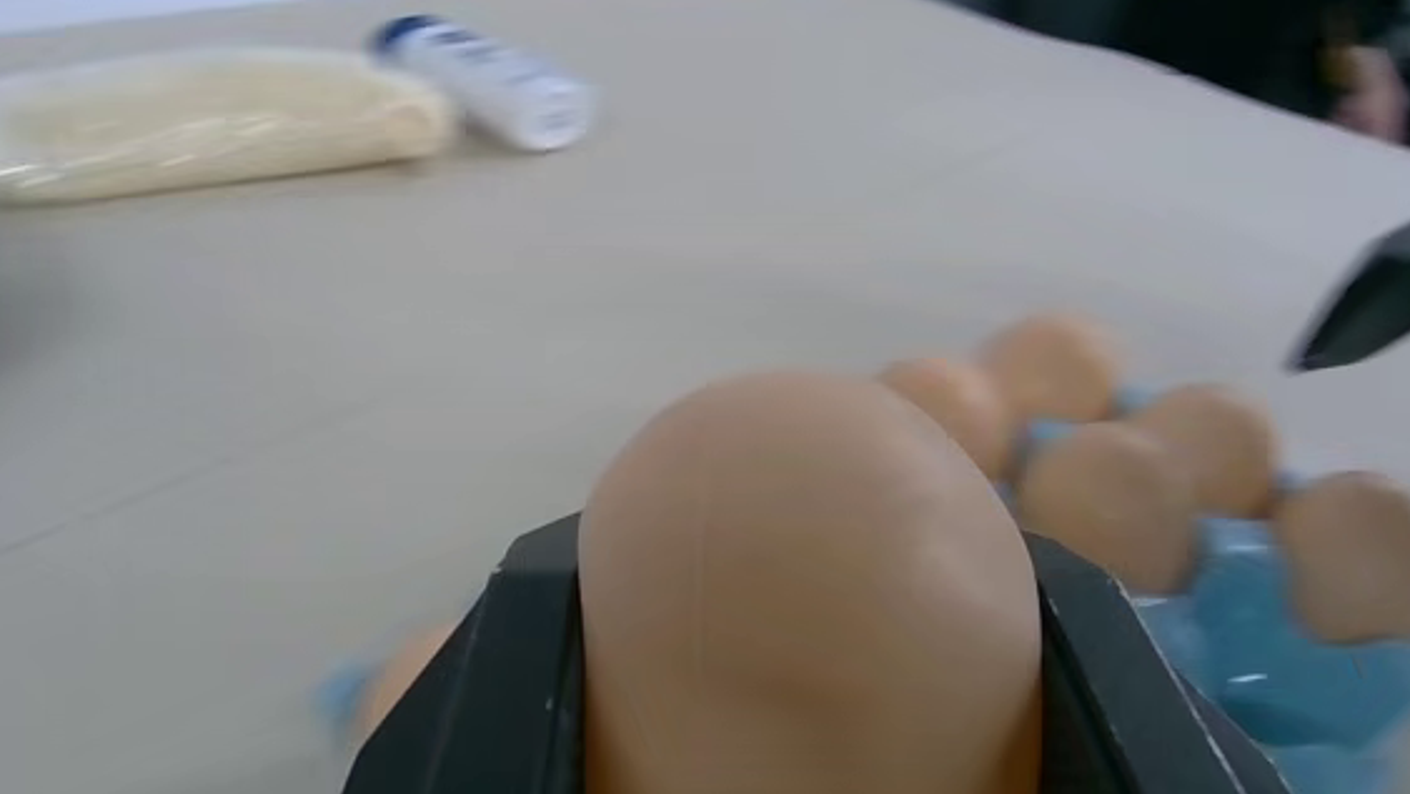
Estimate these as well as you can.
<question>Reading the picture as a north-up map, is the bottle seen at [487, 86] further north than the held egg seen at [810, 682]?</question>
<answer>yes</answer>
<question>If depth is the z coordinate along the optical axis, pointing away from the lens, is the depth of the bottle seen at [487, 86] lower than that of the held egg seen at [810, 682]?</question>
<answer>no</answer>
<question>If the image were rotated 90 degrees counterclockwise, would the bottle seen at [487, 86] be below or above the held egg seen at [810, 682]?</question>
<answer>below</answer>
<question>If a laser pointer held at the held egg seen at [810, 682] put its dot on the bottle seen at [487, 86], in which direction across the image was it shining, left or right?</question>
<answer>left</answer>
